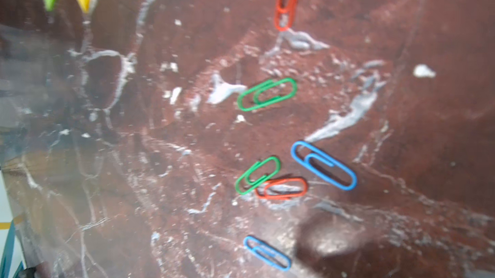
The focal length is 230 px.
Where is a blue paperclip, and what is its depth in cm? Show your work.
Pixel: (267, 253)
Opposite edges: (244, 238), (290, 268)
Size in pixels = √((290 − 244)² + (268 − 238)²) = 55 px
Real size ≈ 2.9 cm
Distance = focal length × real size / size in pixels = 230 × 2.9 / 55 = 12.1 cm
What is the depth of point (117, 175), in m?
0.19
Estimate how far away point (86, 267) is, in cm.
27.5
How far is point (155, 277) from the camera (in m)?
0.19
